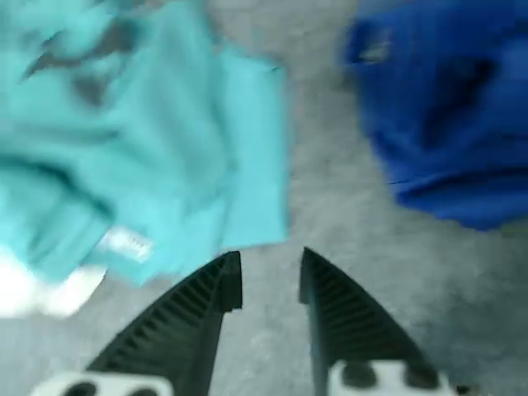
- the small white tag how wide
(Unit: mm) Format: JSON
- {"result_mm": 16}
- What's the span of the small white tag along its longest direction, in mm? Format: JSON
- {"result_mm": 33}
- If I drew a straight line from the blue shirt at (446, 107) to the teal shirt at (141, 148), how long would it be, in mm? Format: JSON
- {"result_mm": 171}
